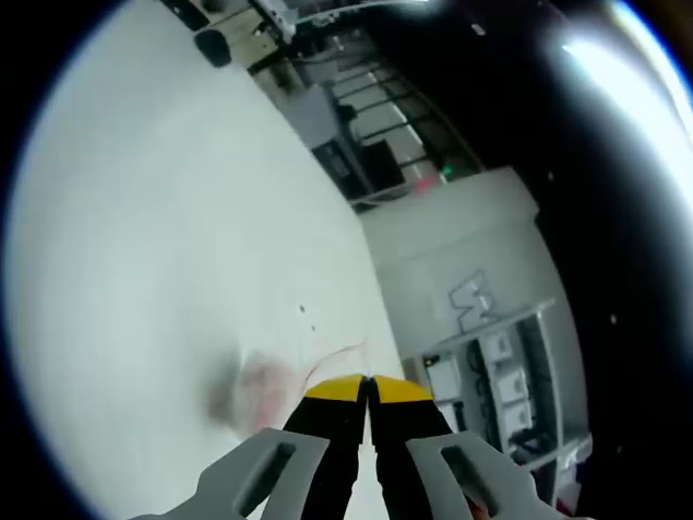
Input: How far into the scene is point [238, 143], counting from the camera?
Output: 28.7 centimeters
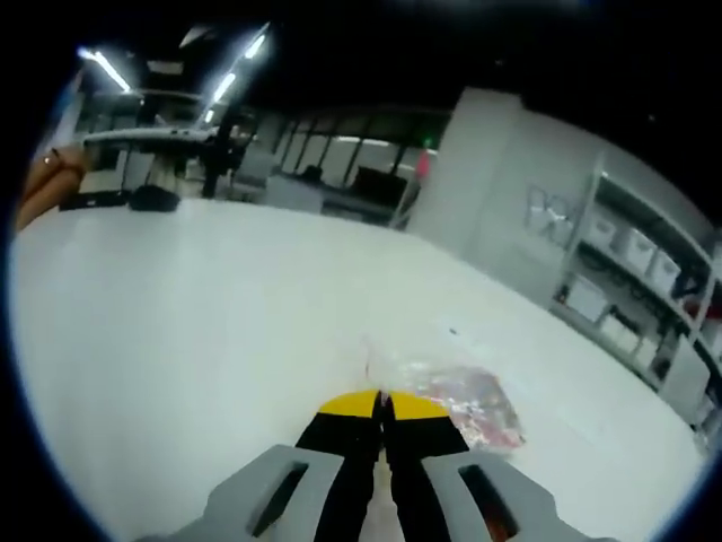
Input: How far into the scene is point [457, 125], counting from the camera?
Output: 220.7 centimeters
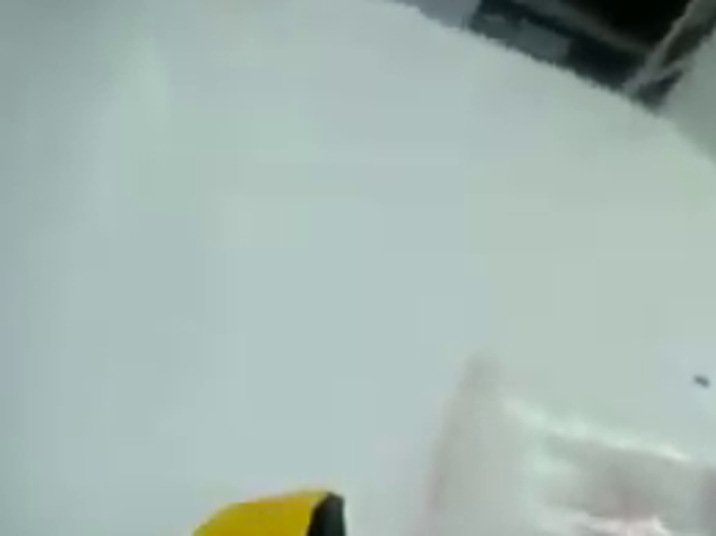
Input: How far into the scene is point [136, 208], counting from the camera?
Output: 19.4 centimeters
